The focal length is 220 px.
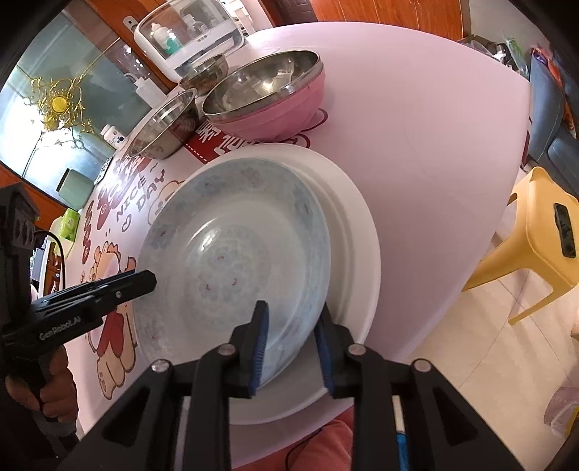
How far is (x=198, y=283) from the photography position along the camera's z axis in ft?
0.55

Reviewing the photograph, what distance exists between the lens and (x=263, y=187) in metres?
0.16

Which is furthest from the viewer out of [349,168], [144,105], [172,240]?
[144,105]

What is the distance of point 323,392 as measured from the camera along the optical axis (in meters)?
0.10

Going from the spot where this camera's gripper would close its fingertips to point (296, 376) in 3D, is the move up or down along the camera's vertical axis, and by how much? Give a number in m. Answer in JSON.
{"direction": "down", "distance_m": 0.034}

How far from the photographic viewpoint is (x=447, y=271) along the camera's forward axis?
0.11m

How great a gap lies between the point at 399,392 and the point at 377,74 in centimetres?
31.6

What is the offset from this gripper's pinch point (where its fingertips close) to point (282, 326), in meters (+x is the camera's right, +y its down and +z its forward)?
(-0.006, 0.011, 0.001)

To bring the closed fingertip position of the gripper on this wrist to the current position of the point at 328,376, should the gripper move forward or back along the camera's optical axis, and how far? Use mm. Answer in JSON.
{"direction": "back", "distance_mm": 58}

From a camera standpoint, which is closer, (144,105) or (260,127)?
(260,127)

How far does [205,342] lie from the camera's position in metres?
0.15

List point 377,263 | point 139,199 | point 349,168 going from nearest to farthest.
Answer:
point 377,263 → point 349,168 → point 139,199

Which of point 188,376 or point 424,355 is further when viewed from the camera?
point 424,355

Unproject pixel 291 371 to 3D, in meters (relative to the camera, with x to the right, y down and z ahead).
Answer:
(0.001, 0.068, 0.110)

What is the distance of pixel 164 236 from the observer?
0.617ft

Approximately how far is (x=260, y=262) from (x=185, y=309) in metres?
0.08

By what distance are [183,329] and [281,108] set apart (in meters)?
0.19

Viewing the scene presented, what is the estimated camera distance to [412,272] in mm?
123

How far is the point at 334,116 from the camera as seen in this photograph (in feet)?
0.63

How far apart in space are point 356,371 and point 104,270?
38.9 cm

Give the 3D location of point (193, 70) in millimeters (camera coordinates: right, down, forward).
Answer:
(-214, -395, 332)

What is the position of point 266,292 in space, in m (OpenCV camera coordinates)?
(-0.016, 0.028, 0.143)

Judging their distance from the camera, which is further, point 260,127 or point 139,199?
point 139,199

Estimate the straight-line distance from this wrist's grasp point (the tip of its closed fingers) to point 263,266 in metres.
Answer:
0.04

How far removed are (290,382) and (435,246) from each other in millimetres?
123

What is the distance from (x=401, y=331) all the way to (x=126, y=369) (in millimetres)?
290

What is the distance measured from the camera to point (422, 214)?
13.2 cm
